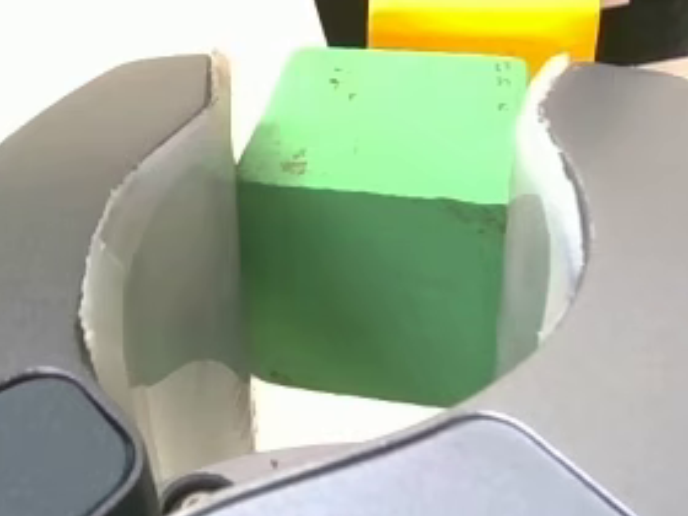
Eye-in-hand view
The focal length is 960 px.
Operator: Assess if the green cube at (384, 212) is at a larger distance from the camera than the surface at (187, 40). Return a boolean.
Robot: False
